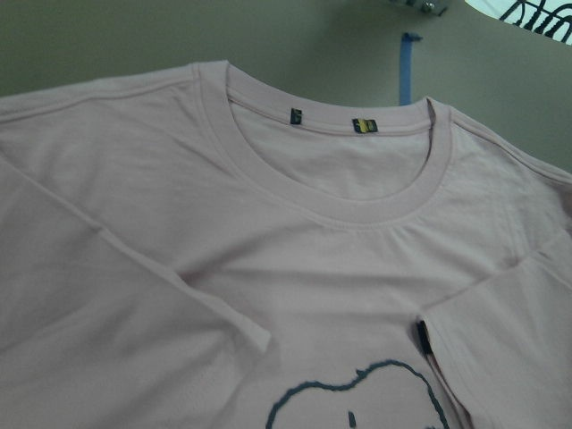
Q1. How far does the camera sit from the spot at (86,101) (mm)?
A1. 243

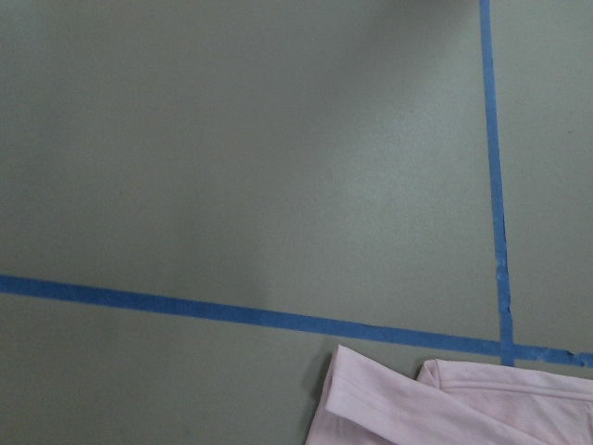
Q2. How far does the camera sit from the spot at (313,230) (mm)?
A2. 283

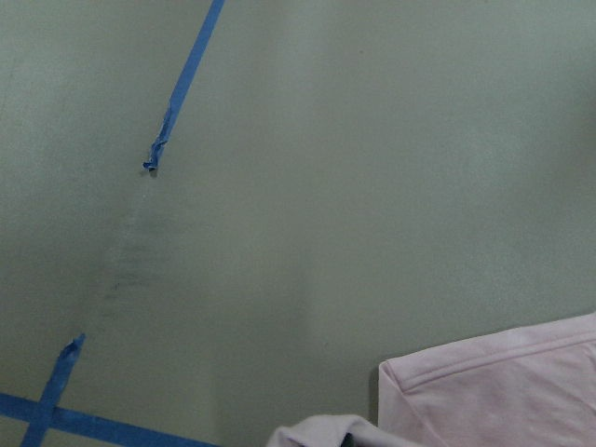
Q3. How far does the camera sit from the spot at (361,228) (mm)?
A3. 267

